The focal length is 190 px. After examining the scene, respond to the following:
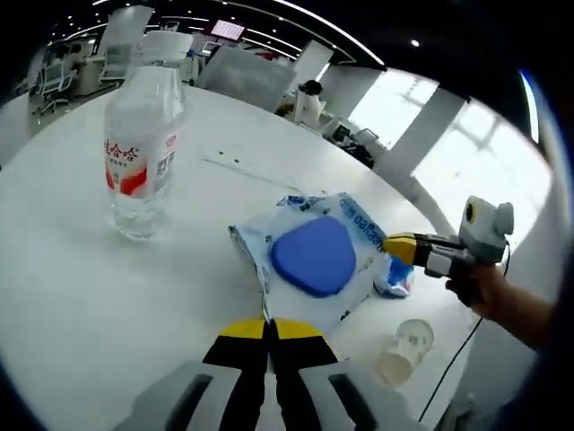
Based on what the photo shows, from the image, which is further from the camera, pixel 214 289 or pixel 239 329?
pixel 214 289

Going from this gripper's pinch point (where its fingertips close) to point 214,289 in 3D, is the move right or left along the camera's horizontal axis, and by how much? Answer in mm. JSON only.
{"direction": "left", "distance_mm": 53}

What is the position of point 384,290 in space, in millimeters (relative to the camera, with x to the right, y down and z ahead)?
(158, 96, 247)

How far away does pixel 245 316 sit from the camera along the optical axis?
0.15 meters

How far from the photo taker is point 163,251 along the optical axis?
14.3cm

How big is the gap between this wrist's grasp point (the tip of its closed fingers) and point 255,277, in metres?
0.05

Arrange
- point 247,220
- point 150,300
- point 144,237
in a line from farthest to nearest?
point 247,220, point 144,237, point 150,300

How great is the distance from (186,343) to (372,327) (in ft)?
0.70

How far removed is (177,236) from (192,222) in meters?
0.02

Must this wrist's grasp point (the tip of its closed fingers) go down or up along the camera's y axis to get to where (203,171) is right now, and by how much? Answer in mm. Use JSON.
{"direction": "up", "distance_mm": 119}

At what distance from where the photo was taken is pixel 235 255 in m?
0.18

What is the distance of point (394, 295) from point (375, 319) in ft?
0.26

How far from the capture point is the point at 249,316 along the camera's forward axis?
148 mm

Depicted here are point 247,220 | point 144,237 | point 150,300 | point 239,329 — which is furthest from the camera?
point 247,220

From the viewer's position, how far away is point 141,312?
106 millimetres

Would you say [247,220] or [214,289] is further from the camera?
[247,220]

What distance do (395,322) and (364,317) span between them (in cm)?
8.0

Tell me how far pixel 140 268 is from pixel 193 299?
53 millimetres

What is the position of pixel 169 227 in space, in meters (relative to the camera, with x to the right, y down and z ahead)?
(-0.105, 0.001, 0.158)

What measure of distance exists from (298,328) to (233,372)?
4.5cm

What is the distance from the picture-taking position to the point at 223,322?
0.443ft

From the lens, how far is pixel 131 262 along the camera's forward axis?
122 millimetres

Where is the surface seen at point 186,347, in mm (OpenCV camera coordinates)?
(-71, 90, 109)

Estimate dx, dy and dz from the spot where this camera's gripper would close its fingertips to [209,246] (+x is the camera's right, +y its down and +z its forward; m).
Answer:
(-0.063, -0.032, 0.044)

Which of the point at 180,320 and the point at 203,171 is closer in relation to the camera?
the point at 180,320

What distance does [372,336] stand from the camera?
19.2cm

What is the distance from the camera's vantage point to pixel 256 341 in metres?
0.08
